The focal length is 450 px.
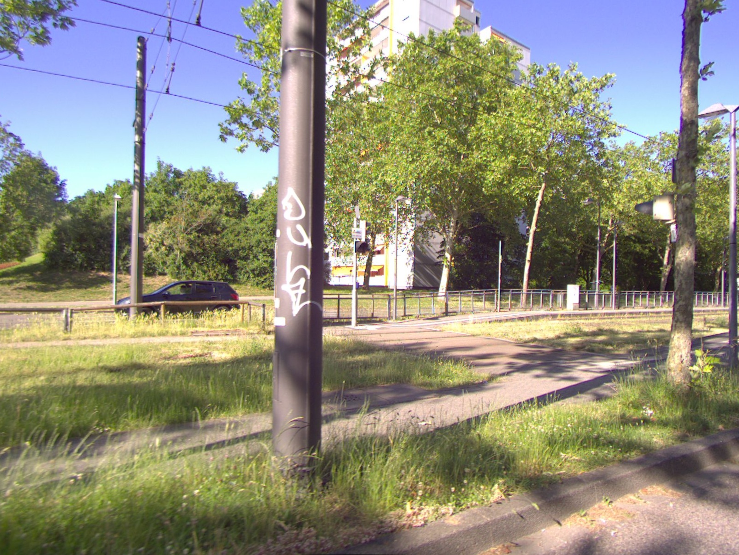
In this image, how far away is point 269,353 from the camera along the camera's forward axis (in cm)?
854

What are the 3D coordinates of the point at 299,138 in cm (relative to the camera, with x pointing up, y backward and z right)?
(85, -287, -45)

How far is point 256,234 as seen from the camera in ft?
125

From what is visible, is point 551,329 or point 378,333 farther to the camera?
point 551,329

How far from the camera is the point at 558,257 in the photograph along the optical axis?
5315 centimetres

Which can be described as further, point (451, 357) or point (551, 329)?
point (551, 329)

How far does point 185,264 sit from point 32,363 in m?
30.5

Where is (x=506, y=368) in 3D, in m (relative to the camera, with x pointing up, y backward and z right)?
(-1.41, -7.46, 2.22)

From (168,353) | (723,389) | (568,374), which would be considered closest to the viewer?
(723,389)

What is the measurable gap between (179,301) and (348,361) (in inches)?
294

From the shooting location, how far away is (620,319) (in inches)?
730

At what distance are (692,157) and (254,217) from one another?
37.9 metres

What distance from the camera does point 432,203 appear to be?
3707 centimetres

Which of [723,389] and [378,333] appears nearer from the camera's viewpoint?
[723,389]

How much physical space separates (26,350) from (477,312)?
14.6m

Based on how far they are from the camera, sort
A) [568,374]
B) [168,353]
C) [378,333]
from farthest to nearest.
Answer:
[378,333]
[168,353]
[568,374]

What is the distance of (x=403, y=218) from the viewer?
51186mm

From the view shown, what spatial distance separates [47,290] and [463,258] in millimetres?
40481

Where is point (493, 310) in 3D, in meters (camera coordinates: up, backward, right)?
(-1.31, -19.02, 5.11)

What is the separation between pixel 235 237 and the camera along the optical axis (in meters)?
38.3

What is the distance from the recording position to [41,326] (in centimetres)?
1143

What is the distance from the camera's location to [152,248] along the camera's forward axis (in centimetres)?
3592

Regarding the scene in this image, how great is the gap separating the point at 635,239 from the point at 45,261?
228 feet
